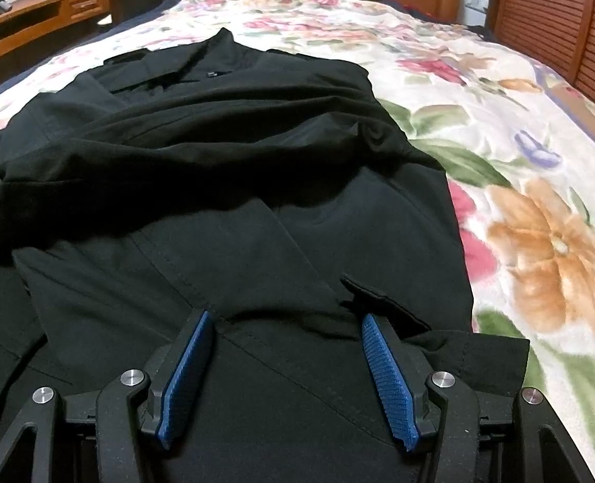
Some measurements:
distance camera point (327, 148)
18.2 centimetres
which of point (317, 20) and point (374, 2) does the camera see from farther away
point (374, 2)
Of point (521, 364) and point (306, 152), which is a longer way from the camera?
point (306, 152)
Between point (317, 20) and point (376, 366), what's the distance?
107.8 centimetres
Has point (194, 421) got more than 18 centimetres of space between it and the camera?
no
